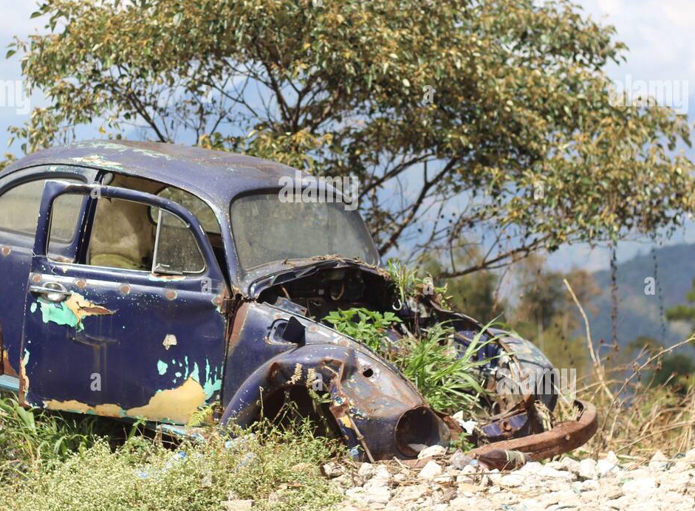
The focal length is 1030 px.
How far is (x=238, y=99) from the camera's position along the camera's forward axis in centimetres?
1242

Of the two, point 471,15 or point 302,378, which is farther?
point 471,15

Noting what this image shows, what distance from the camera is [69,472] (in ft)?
18.0

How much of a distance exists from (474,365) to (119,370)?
2172 millimetres

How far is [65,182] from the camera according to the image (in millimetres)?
6701

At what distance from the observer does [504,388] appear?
21.9 feet

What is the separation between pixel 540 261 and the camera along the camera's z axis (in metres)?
12.8

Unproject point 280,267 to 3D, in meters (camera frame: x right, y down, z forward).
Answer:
(-0.42, 0.08, 6.38)

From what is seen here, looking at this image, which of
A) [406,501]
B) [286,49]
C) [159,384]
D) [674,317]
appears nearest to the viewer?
[406,501]

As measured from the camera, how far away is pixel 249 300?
6059 mm

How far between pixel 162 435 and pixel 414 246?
686 cm

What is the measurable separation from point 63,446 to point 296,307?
1.73 meters

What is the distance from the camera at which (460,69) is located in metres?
11.8

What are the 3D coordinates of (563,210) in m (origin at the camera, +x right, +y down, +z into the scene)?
(2.57, -0.54, 12.36)

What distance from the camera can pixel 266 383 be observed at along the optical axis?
18.7 feet

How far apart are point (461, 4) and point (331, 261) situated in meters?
6.88

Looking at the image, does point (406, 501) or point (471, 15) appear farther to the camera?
point (471, 15)

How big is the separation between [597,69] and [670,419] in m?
6.37

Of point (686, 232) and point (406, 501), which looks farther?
point (686, 232)

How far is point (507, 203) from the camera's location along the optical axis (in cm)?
1255

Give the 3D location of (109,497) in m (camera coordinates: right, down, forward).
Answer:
(-1.16, 1.17, 5.01)

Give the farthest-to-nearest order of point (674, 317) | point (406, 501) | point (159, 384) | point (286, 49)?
point (674, 317), point (286, 49), point (159, 384), point (406, 501)

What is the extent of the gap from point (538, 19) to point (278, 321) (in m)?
8.79
